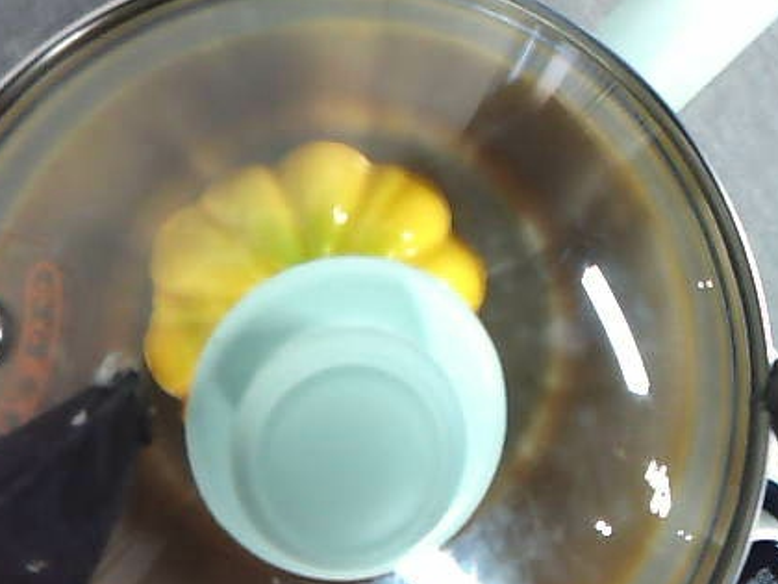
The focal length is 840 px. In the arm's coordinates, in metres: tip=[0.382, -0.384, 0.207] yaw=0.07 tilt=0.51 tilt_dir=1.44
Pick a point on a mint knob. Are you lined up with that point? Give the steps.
Mint knob: at (345, 412)
Where the gripper would land: (468, 392)
Offset right in the picture ≈ -0.017 m
Offset up in the picture ≈ -0.001 m
Picture right, in the arm's axes = (cos(yaw), sin(yaw)) = (cos(0.07), sin(0.07)) = (0.998, 0.070)
Picture up, in the arm's axes = (-sin(yaw), cos(yaw)) = (-0.070, 0.998)
Move = offset right × picture right + offset up × picture up = -0.017 × (0.998, 0.070) + (-0.001) × (-0.070, 0.998) = (-0.017, -0.002) m
Target = tip + move = (0.382, -0.384) + (-0.017, -0.002) = (0.365, -0.386) m
Distance to move = √((-0.017)² + (-0.002)²) = 0.017 m
Lined up (within 0.02 m)? 0.017 < 0.02, so yes
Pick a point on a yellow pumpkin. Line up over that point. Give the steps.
Yellow pumpkin: at (317, 217)
Where the gripper would land: (468, 392)
Offset right in the picture ≈ -0.024 m
Offset up in the picture ≈ 0.029 m
Picture right, in the arm's axes = (cos(yaw), sin(yaw)) = (cos(0.07), sin(0.07)) = (0.998, 0.070)
Picture up, in the arm's axes = (-sin(yaw), cos(yaw)) = (-0.070, 0.998)
Move = offset right × picture right + offset up × picture up = -0.024 × (0.998, 0.070) + 0.029 × (-0.070, 0.998) = (-0.026, 0.027) m
Target = tip + move = (0.382, -0.384) + (-0.026, 0.027) = (0.356, -0.357) m
Distance to move = √((-0.026)² + 0.027²) = 0.037 m
Lined up already (within 0.02 m)? 0.037 ≥ 0.02, so no
